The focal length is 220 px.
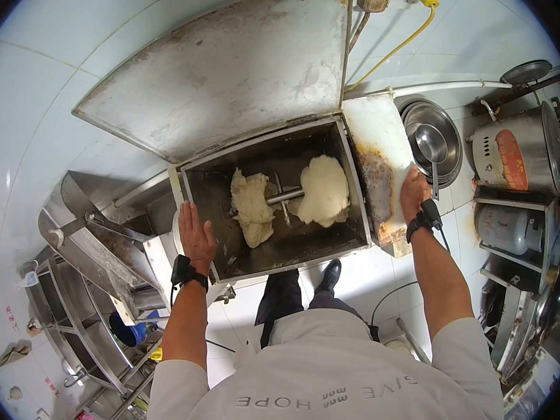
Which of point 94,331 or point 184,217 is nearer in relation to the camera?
point 184,217

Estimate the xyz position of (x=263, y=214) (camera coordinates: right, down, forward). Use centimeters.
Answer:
(-5.4, 1.3, 69.1)

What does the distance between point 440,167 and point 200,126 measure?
80.9 centimetres

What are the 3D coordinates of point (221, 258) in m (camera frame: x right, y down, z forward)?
(-0.169, 0.140, 0.593)

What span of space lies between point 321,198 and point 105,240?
1.870ft

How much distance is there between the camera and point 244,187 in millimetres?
698

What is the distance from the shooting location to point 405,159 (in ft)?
1.471

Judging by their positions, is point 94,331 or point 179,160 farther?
point 94,331

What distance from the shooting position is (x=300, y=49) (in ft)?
0.822

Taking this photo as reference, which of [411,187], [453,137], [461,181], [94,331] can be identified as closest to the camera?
[411,187]

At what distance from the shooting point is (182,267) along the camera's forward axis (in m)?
0.417

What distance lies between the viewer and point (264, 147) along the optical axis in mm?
725

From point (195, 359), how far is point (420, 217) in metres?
0.494

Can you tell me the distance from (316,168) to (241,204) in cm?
27.3

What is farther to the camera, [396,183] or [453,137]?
[453,137]

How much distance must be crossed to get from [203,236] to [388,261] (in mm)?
1231

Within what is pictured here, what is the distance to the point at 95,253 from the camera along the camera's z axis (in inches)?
19.82

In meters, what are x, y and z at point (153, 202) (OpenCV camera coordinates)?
(-0.632, -0.043, 0.946)

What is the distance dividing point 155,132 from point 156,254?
342 millimetres

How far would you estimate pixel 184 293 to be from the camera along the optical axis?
384mm

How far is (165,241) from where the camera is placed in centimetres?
53.9

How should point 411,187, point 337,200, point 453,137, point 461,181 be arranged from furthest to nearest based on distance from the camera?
point 461,181 > point 453,137 > point 337,200 > point 411,187

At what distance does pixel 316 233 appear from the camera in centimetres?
75.8
